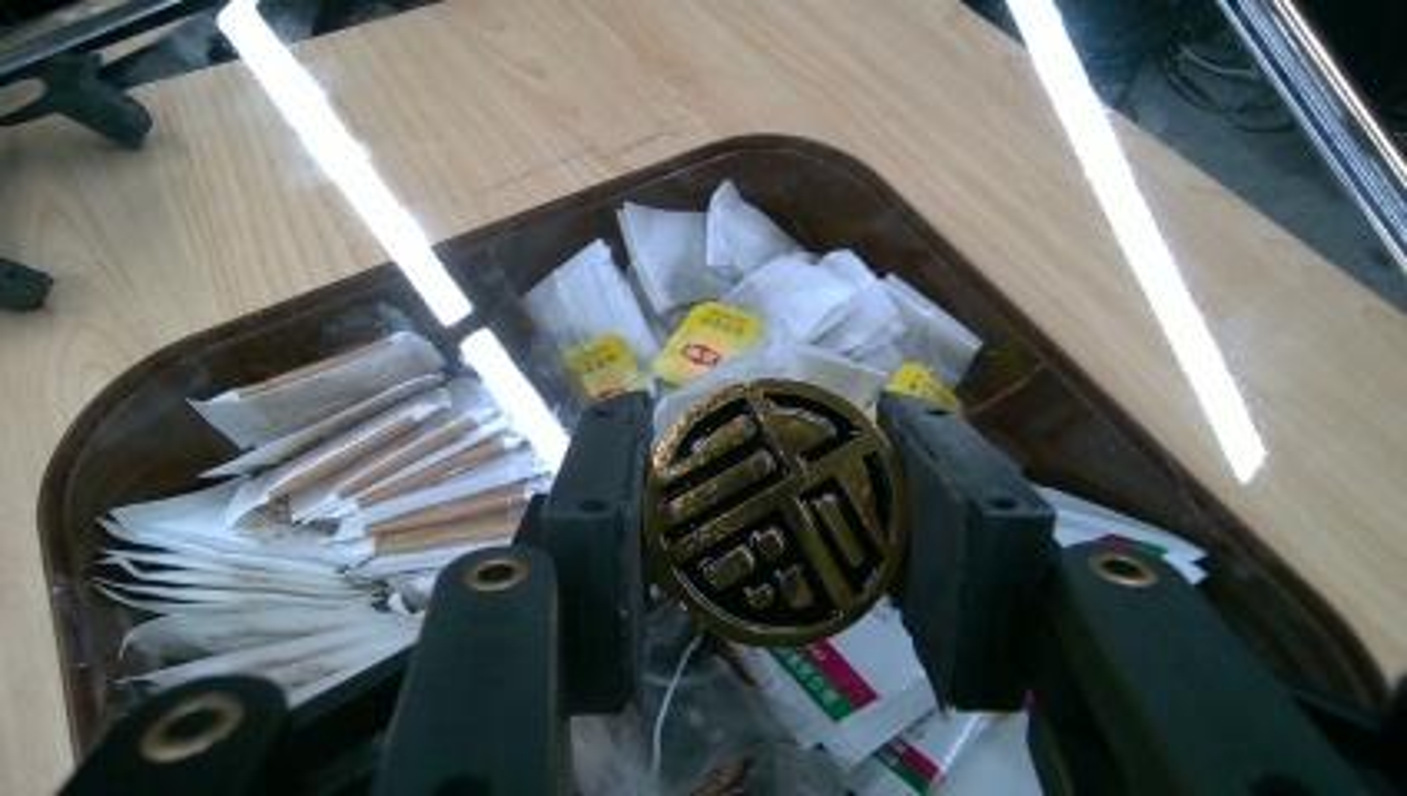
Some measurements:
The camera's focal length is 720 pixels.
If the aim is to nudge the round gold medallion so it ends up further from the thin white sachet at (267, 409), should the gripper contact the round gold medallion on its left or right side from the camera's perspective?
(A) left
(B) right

A

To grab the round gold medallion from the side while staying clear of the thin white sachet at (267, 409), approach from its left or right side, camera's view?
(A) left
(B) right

B

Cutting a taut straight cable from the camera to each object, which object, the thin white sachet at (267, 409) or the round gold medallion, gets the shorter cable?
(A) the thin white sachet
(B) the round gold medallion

B

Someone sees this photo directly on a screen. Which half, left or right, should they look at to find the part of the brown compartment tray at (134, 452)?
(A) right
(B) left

B

